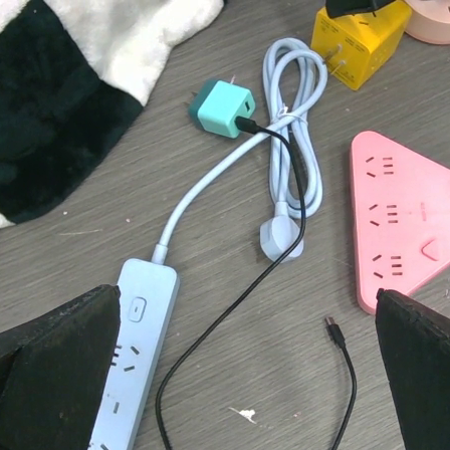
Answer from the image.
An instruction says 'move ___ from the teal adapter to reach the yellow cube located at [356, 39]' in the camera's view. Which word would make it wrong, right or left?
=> Left
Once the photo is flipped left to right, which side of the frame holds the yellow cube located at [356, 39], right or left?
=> Left
